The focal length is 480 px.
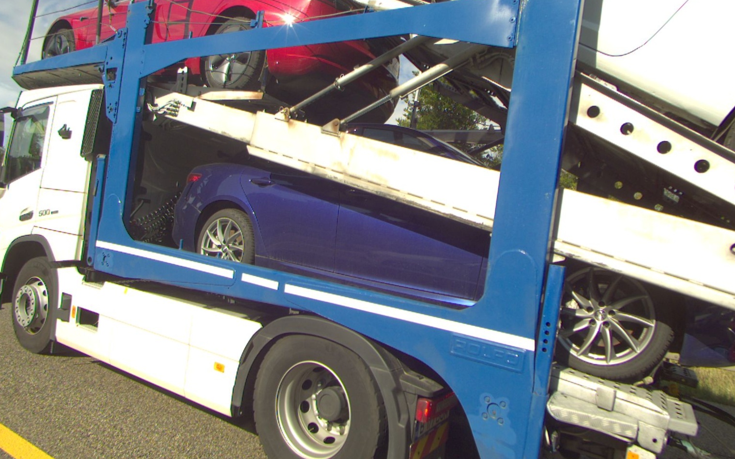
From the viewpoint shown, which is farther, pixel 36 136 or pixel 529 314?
pixel 36 136

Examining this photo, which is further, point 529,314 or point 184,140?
point 184,140

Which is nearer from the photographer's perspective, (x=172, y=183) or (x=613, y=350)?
(x=613, y=350)

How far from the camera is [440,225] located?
2.95m

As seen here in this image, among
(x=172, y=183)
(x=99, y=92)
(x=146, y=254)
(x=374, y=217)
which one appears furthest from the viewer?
(x=172, y=183)

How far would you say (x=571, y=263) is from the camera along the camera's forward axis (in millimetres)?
2236

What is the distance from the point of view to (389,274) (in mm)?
3034

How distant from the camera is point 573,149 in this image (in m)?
2.27

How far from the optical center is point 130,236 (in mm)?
4013

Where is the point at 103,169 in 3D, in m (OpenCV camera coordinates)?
(-2.48, -0.54, 4.49)

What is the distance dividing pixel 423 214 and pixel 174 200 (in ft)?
10.6

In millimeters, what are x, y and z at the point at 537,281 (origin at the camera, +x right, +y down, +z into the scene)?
(815, 244, 2298)

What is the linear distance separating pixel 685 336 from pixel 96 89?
16.6ft

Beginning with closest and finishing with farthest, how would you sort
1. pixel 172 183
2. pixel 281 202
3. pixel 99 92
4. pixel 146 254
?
pixel 281 202
pixel 146 254
pixel 99 92
pixel 172 183

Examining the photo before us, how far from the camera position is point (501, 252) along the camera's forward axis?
2762 millimetres

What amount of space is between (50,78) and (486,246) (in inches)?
200

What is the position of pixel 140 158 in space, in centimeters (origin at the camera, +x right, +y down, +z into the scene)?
(-192, -57, 404)

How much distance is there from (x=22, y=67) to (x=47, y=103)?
0.51 metres

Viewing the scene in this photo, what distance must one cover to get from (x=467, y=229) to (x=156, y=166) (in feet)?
11.3

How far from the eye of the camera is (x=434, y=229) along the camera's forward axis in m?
2.97

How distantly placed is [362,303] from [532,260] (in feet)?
3.15

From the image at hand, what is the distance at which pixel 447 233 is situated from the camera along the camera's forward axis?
2.92 metres

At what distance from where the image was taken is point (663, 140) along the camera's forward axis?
2608 mm
